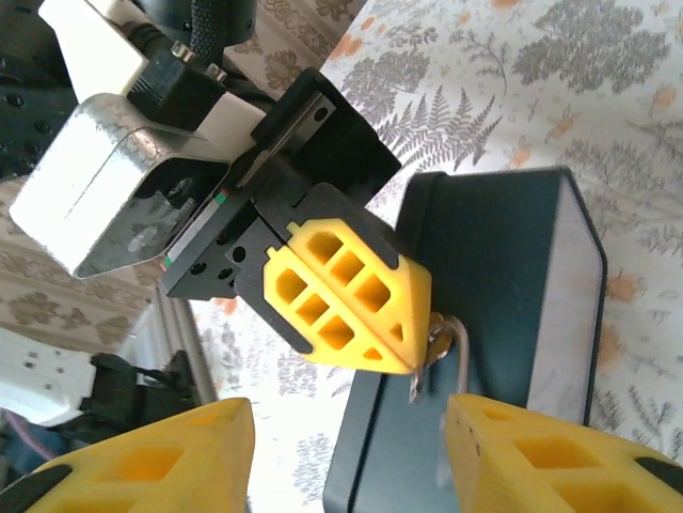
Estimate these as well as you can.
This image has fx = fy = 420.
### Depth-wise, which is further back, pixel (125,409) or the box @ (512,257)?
Pixel (125,409)

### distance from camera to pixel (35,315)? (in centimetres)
70.2cm

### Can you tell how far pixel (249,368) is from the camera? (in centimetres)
48.0cm

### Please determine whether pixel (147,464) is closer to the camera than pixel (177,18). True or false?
True

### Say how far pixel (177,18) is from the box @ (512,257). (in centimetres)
16.4cm

